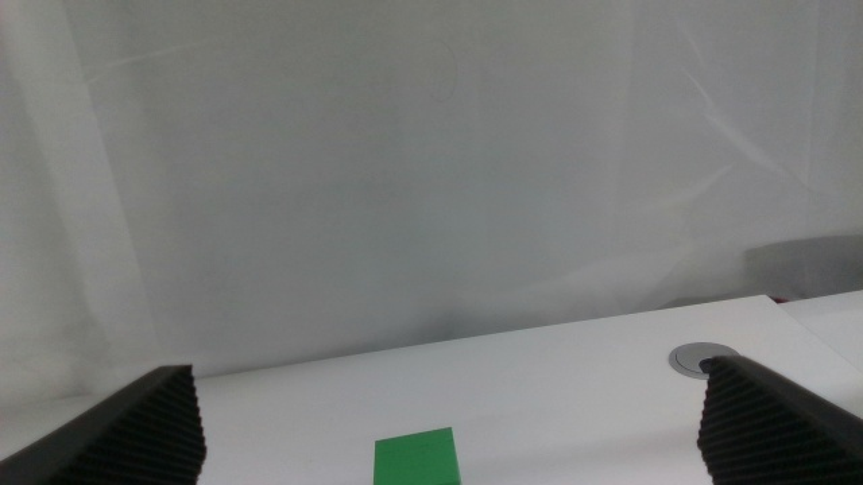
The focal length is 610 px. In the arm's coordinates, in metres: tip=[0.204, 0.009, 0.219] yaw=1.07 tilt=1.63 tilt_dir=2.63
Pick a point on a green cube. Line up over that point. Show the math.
Green cube: pixel (415, 456)
Going straight down, the gripper lands: below the picture
Gap right in the picture ≈ -0.041 m
Gap up in the picture ≈ 0.223 m
Picture right, in the arm's axes = (cos(yaw), sin(yaw)) = (cos(1.07), sin(1.07)) = (0.480, 0.877)
Picture up, in the arm's axes = (-sin(yaw), cos(yaw)) = (-0.877, 0.480)
Move = gap right · picture right + gap up · picture up = -0.041 · (0.480, 0.877) + 0.223 · (-0.877, 0.480) = (-0.215, 0.071) m
New position = tip + move = (0.204, 0.009) + (-0.215, 0.071) = (-0.011, 0.080) m
Distance to move = √((-0.215)² + 0.071²) = 0.226 m
Lined up to begin with (within 0.02 m)? 0.226 ≥ 0.02, so no
